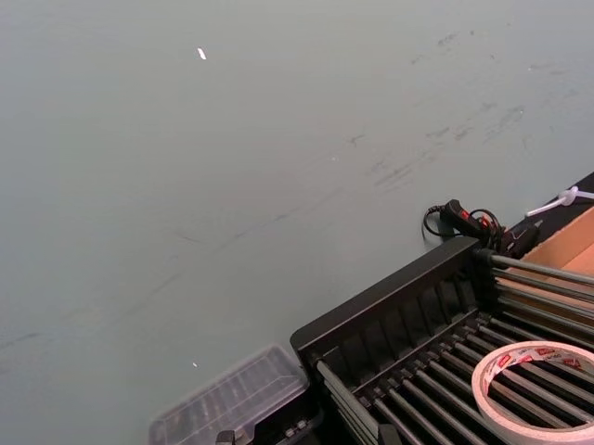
Prompt: The surface at (510, 273) — depth?
A) 579 millimeters
B) 374 millimeters
Response: B

Prompt: Q: distance between the surface at (335, 158) and the surface at (373, 334)?
A) 200 millimeters
B) 93 millimeters
Response: A

Prompt: depth of the surface at (335, 158)
A) 264 millimeters
B) 425 millimeters
Response: B

Prompt: Can you tell how far the surface at (62, 189) is from the camera?
A) 572 millimeters
B) 1588 millimeters
C) 953 millimeters
D) 343 millimeters
Response: D

Prompt: Judge whether the surface at (313, 267) lies more than 200 millimeters away from the camera.
A) Yes
B) No
Response: A

Prompt: From this vantage point, how far off is the surface at (95, 382)?
A) 802 millimeters
B) 392 millimeters
C) 274 millimeters
D) 561 millimeters
Response: B

